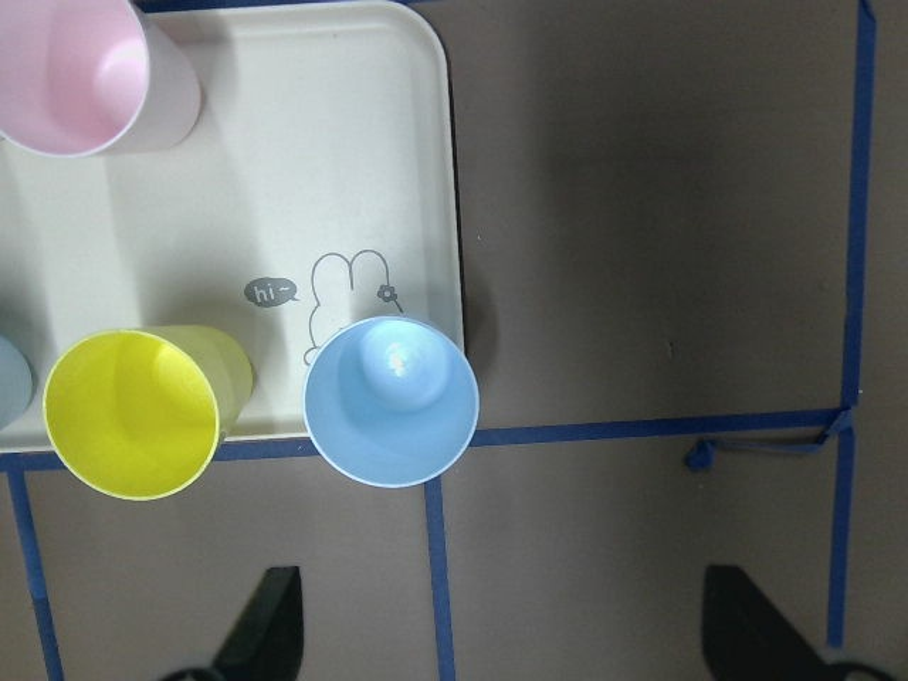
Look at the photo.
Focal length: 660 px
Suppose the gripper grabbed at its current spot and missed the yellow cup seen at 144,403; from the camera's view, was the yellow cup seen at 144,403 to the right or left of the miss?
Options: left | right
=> left
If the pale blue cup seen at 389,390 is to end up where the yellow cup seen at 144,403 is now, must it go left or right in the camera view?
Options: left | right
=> left
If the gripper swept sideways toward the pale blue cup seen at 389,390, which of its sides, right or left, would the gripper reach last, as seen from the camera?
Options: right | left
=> left
